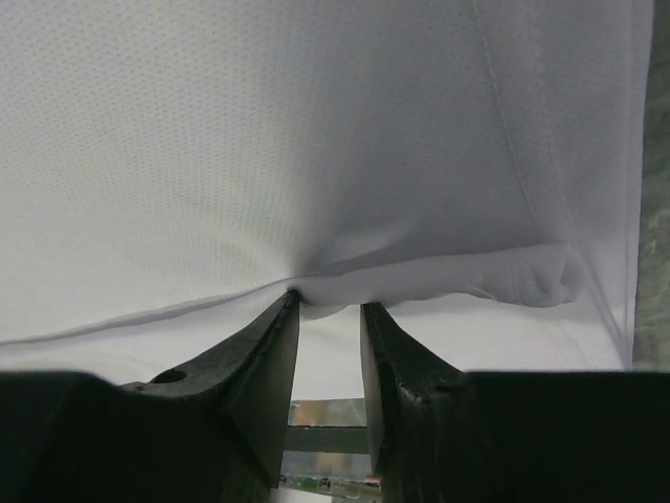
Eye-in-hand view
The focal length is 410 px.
From the lens, the white cloth near <217, 156> is about 97mm away.
The horizontal offset in the image from the tool tip to the white cloth near <217, 156> is 24mm to the left.
